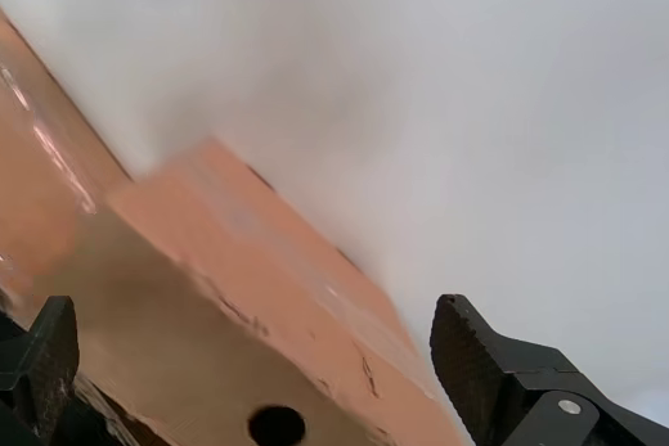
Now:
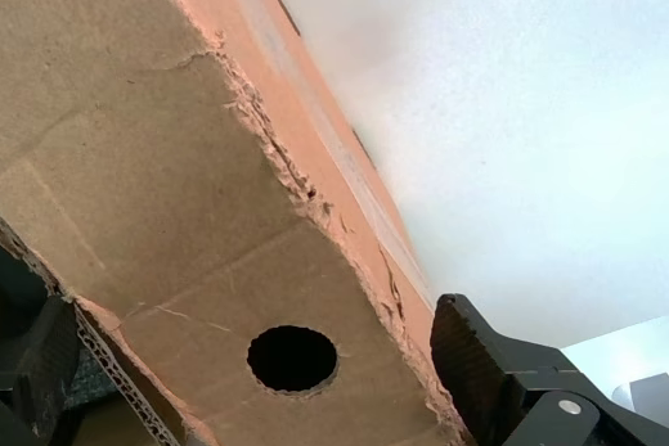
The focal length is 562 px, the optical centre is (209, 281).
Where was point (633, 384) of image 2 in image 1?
out of view
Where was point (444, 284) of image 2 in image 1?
hidden
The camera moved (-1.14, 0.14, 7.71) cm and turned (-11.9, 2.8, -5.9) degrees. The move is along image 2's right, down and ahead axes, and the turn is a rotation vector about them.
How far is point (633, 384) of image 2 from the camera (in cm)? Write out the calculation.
Same point in image 1: out of view, so can't triangulate
Estimated depth: about 81.1 cm
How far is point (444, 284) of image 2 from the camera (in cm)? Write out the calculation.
Same point in image 1: hidden, so can't triangulate
Estimated depth: about 40.0 cm
